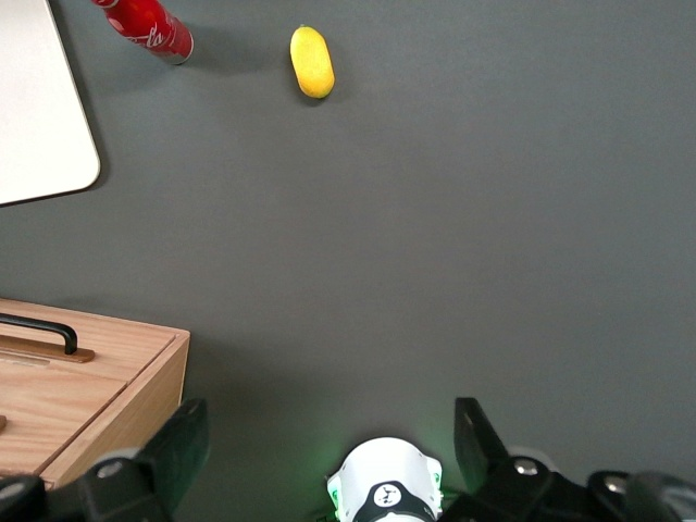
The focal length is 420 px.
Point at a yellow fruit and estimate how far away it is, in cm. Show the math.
Pixel: (312, 61)
Endpoints: (293, 68), (331, 56)
Size in the image = sqrt((331 - 293)^2 + (68 - 56)^2) = 40 px
Actual size: about 5.1 cm
Distance from the camera = focal length * actual size / size in the image = 420 * 5.1 / 40 = 53.5 cm
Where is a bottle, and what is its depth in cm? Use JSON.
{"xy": [147, 24], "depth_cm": 43.1}
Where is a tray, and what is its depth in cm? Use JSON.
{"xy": [38, 121], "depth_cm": 53.8}
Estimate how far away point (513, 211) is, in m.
0.600
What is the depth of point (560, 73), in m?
0.568
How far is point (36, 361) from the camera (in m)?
0.425
